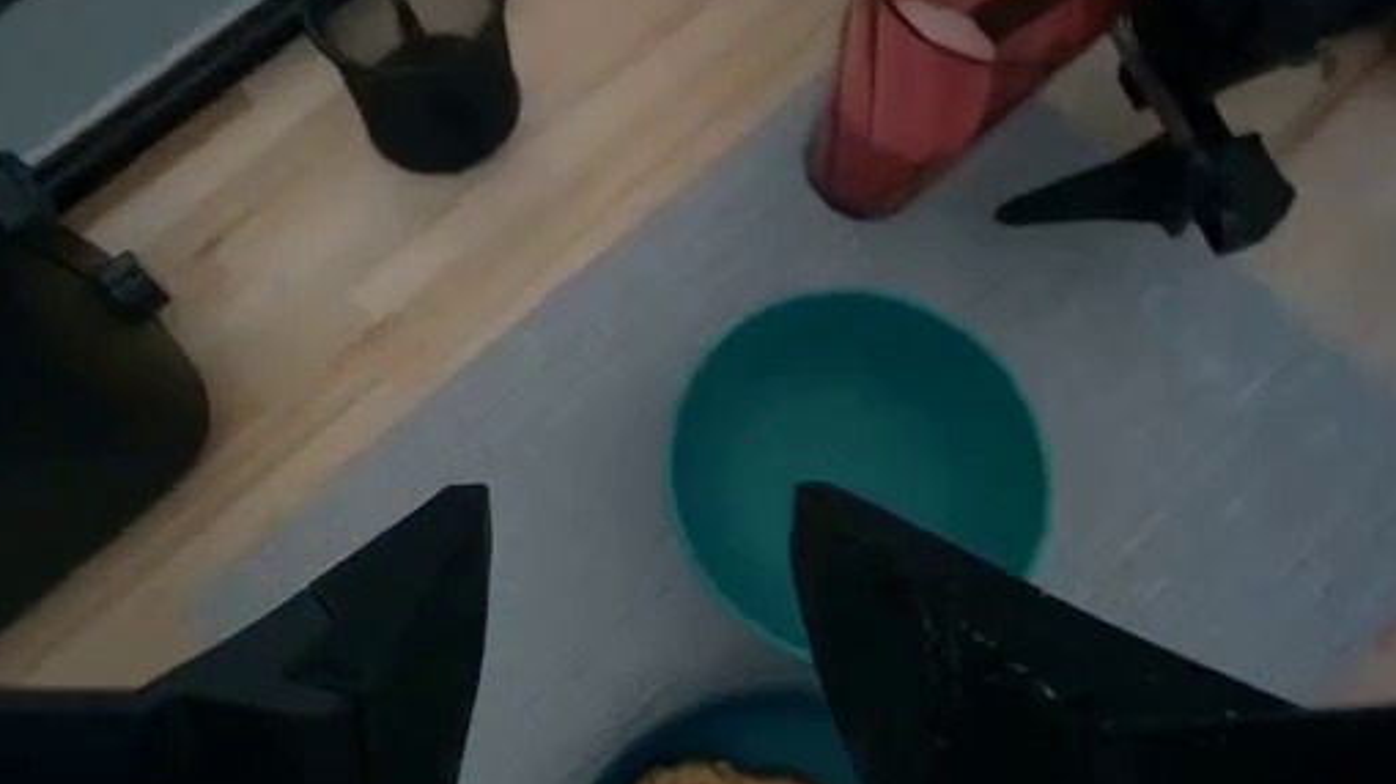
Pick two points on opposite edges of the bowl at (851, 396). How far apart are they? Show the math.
Real size: about 14.8 cm
Edges: (679, 522), (1020, 393)
Size in the image = sqrt((1020 - 679)^2 + (522 - 393)^2) = 365 px
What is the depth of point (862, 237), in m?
0.448
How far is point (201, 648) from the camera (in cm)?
40.9
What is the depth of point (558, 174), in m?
0.458
